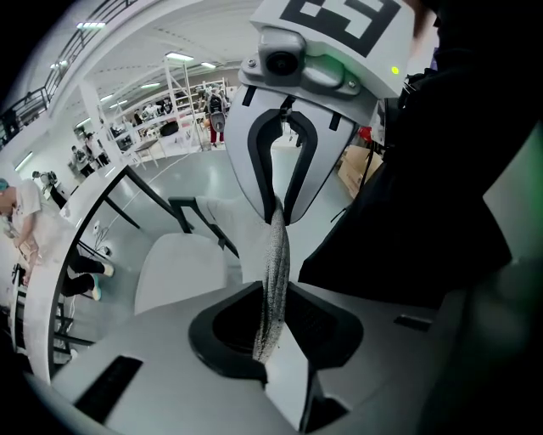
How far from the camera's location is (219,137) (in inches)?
113.88

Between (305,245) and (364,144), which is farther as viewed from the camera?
(364,144)

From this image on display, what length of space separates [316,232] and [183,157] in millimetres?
2505

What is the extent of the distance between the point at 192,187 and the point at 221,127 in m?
2.060

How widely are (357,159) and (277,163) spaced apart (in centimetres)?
118.3

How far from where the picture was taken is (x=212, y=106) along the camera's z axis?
210.7cm

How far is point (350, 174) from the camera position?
138.9 centimetres

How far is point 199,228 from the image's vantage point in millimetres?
1046

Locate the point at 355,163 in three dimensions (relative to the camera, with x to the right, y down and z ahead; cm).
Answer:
(114.8, -75.4, 148.7)

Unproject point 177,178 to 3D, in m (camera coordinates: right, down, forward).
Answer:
(-1.333, -0.569, 1.550)

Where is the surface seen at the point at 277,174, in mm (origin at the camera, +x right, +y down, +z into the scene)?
(83, -614, 1724)

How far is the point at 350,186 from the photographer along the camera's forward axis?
140.2 centimetres

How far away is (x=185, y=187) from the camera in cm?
144.0

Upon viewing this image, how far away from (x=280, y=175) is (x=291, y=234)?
95.2 cm

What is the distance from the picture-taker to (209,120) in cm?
246.5

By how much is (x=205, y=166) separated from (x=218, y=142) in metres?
1.708

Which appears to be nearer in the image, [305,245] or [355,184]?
[305,245]

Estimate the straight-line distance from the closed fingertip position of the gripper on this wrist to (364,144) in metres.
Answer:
2.285

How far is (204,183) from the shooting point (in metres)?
1.484

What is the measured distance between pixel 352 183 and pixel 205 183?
1.817 m

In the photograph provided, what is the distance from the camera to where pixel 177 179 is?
1.538m

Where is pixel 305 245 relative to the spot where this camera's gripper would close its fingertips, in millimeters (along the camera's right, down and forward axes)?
(276, 168, 926)

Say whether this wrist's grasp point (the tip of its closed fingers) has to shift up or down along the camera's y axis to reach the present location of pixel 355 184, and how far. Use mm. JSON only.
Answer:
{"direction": "up", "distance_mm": 450}
